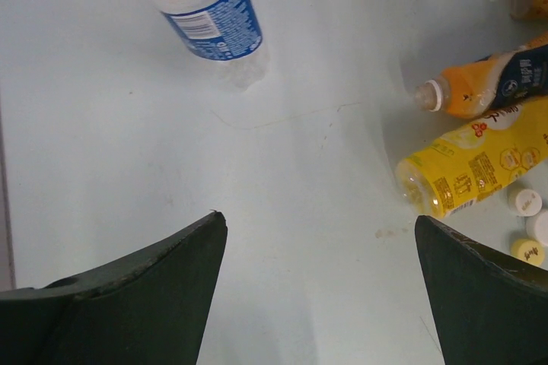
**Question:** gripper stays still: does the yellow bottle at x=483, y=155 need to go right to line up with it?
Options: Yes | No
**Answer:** No

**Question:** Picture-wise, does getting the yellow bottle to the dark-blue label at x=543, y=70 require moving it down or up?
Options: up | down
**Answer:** up

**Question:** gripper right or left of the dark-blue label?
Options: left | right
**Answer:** left

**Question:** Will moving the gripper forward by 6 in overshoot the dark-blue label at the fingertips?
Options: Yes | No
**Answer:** No

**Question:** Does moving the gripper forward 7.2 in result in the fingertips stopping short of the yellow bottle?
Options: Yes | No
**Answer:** No

